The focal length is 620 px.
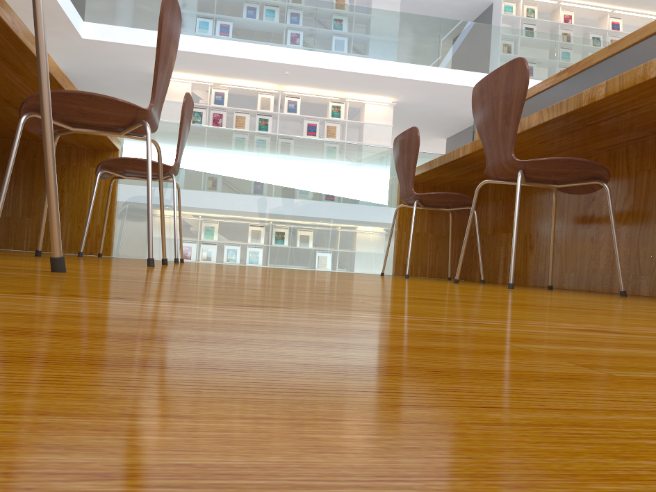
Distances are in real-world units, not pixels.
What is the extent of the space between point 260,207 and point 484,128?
1730 mm

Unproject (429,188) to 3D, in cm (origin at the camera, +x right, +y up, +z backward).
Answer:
(61, 34, -370)

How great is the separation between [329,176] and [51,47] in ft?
21.4

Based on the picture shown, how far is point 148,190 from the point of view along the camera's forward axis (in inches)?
58.4

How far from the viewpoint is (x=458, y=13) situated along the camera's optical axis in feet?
36.9

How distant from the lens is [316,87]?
9.50 meters

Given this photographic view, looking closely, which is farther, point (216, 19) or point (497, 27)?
point (497, 27)

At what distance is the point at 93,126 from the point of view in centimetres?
162

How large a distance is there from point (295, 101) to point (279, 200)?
21.2 feet

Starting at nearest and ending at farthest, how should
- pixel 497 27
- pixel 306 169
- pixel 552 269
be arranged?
pixel 552 269 → pixel 306 169 → pixel 497 27

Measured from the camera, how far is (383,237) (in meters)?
3.71

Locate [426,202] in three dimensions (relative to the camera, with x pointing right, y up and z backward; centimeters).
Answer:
(45, 20, -286)

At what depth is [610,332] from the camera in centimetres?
39

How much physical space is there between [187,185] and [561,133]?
79.3 inches

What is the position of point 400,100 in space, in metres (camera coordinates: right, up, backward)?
(1.16, 2.33, -9.88)

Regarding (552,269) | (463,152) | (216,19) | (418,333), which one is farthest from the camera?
(216,19)

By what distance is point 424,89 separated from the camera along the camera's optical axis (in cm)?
920

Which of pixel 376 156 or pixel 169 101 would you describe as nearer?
pixel 376 156

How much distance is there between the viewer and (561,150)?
8.16 feet

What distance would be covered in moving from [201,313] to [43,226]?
1.64 metres

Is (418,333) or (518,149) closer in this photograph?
(418,333)

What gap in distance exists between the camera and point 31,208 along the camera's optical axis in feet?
10.3

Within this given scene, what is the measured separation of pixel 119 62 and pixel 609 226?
26.5ft
